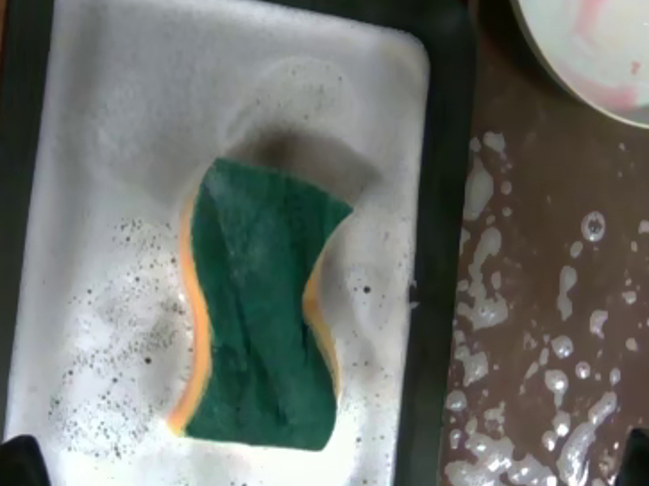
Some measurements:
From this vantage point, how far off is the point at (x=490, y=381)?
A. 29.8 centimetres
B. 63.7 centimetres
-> A
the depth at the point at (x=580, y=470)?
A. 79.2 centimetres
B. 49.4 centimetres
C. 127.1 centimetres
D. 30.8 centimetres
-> D
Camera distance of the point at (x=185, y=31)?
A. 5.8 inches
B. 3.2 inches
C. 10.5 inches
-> C
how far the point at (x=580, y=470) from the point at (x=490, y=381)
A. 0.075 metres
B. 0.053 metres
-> A
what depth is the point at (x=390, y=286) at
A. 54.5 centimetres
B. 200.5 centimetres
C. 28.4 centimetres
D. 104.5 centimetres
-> C
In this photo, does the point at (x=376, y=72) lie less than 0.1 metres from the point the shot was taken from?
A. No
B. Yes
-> A
